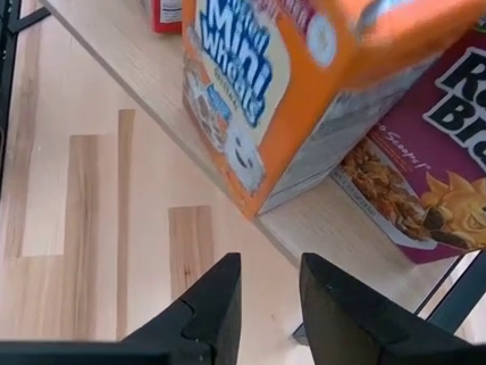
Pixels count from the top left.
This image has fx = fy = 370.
- Distance between end-effector fingertips and the orange box at 302,66, in centimeters? Round it.
- Approximately 6 centimeters.
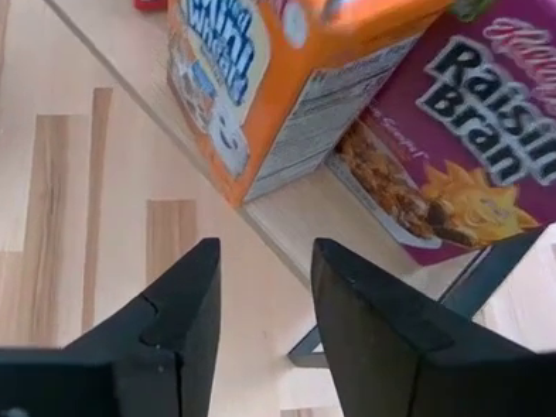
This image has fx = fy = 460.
- Distance between end-effector fingertips and the orange box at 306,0, in centimeters? Round it.
- Approximately 6 centimeters.
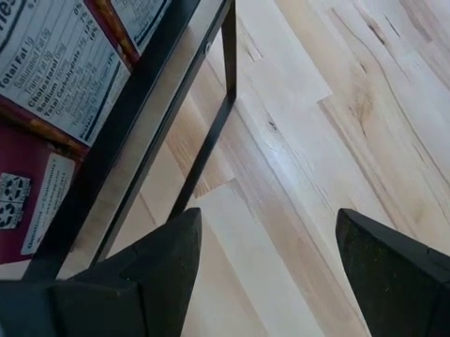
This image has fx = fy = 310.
- Distance between end-effector fingertips and the red cereal box at 133,17, in centimeters? Round it.
- Approximately 10 centimeters.
